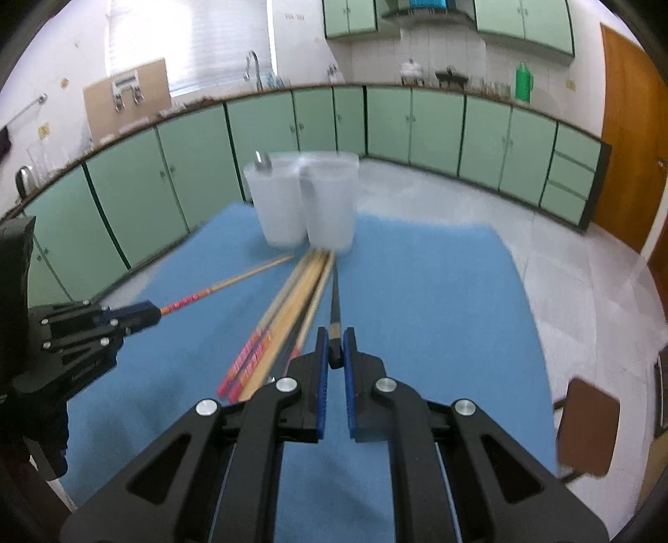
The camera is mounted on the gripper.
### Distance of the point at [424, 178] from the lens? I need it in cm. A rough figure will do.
~192 cm

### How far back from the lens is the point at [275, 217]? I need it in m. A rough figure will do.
~0.36 m

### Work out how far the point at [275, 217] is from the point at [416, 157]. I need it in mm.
~2060 mm

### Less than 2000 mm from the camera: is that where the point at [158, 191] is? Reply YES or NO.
YES

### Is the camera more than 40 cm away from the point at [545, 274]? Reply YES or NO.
YES

